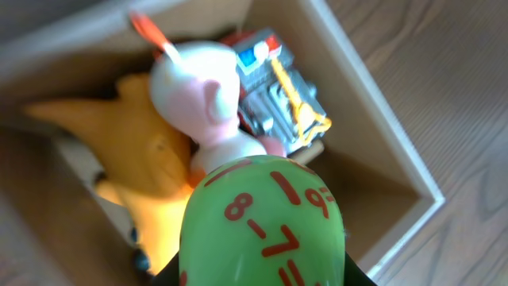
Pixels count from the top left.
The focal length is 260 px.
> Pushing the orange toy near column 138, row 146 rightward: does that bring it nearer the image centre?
yes
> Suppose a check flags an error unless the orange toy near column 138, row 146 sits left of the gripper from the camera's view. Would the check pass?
yes
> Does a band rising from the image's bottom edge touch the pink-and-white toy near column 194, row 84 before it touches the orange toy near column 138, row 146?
no
